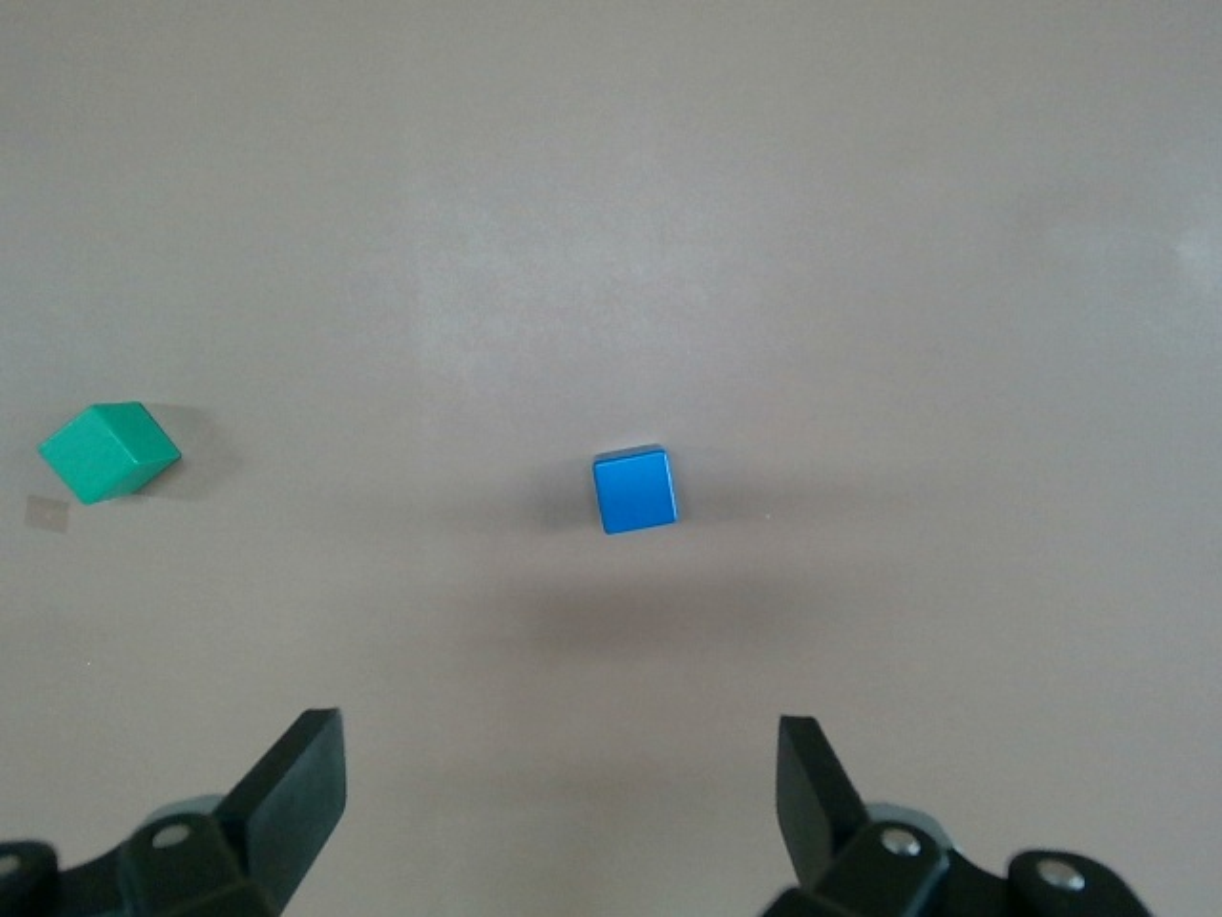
The physical width of the blue cube comes out to 0.052 m.
